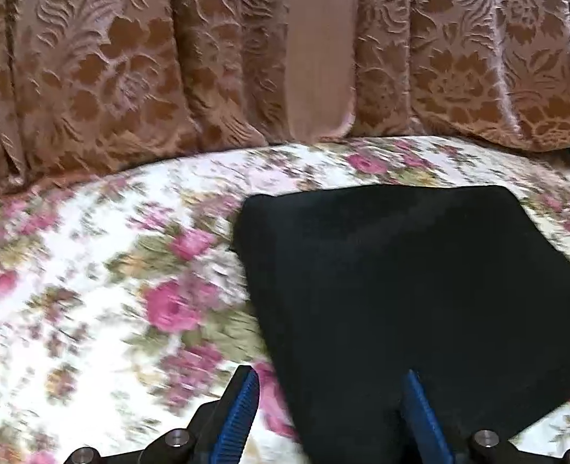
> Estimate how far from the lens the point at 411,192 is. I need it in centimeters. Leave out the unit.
27.0
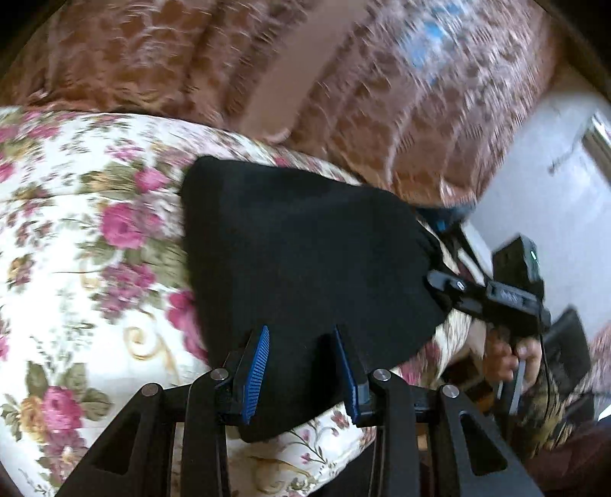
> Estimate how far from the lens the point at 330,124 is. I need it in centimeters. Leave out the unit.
53.6
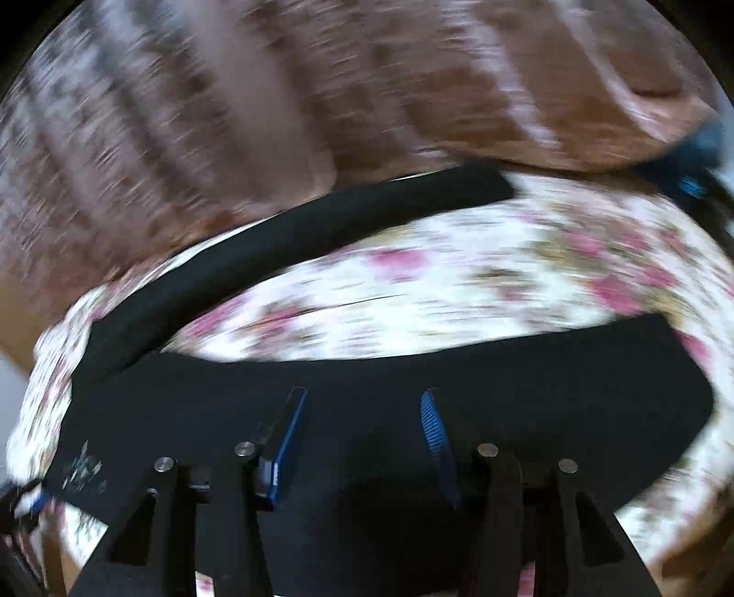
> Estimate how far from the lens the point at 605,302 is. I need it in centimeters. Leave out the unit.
22.1
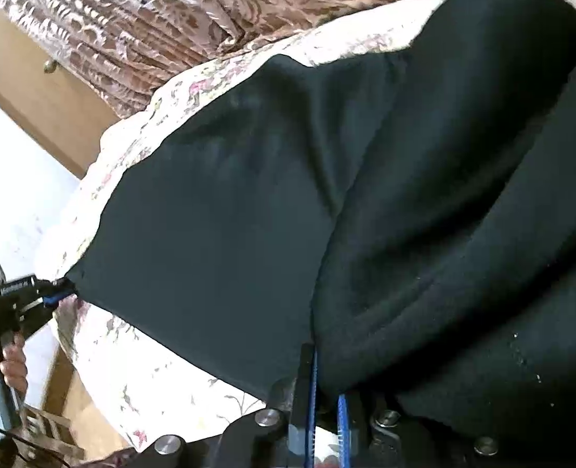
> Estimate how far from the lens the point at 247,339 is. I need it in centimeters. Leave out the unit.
14.9
